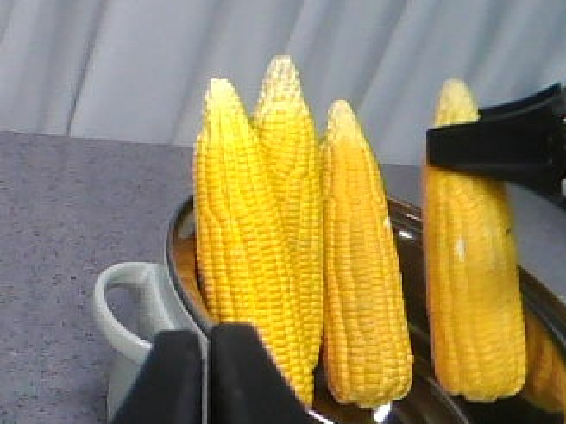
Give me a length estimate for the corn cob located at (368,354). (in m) 0.153
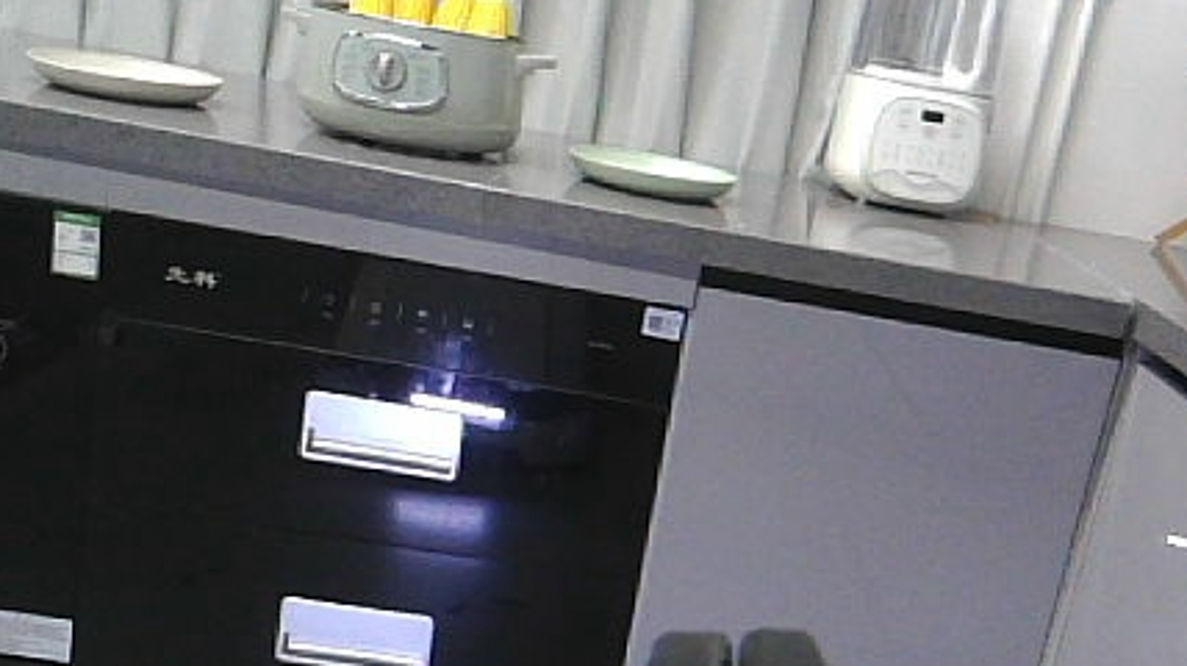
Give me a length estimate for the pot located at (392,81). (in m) 0.234
